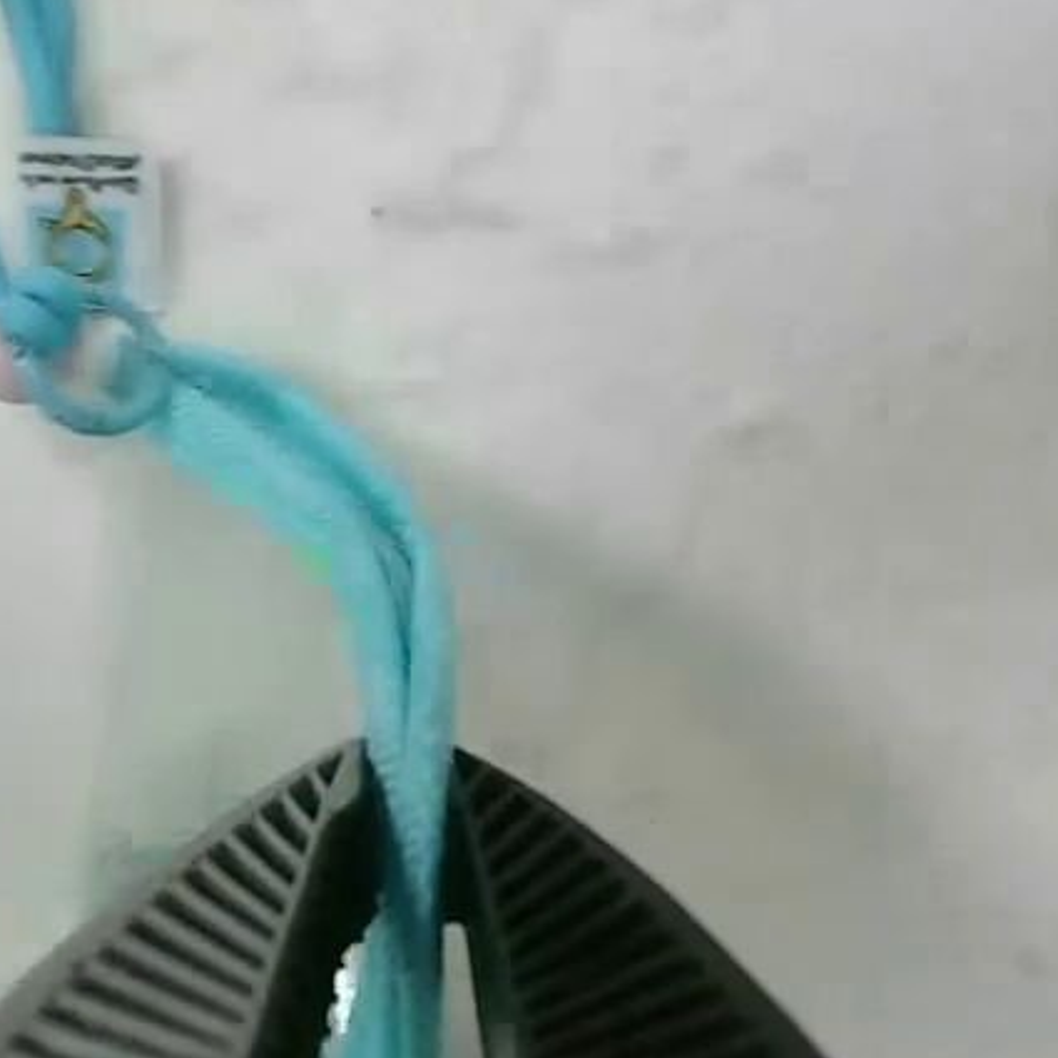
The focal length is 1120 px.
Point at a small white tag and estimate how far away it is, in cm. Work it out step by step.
Position in the image: (88, 190)
Edge pixels: (92, 140), (92, 282)
Size in pixels = 282 - 140 = 142 px
Real size ≈ 2.5 cm
Depth = focal length * real size / size in pixels = 1120 * 2.5 / 142 = 19.7 cm
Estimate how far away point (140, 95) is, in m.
0.204
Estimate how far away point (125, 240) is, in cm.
21.2
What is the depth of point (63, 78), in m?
0.208
